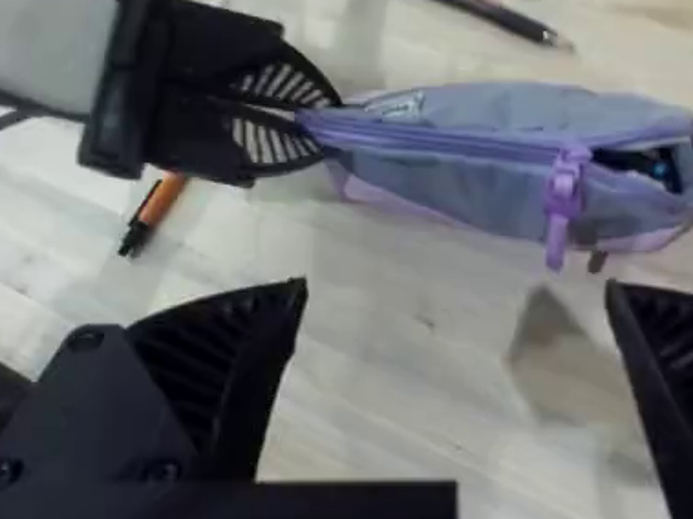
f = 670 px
In this image, the depth of the bag located at (476, 152) is roughly 30.4 centimetres.
Along the camera's viewing axis, point (571, 275) is 37.1 centimetres out.
Looking at point (364, 68) and point (628, 8), the one further back is point (364, 68).
Point (587, 446) lies at roughly 36.3 centimetres from the camera.
The bag located at (476, 152) and point (452, 271) are 11.9 centimetres apart.
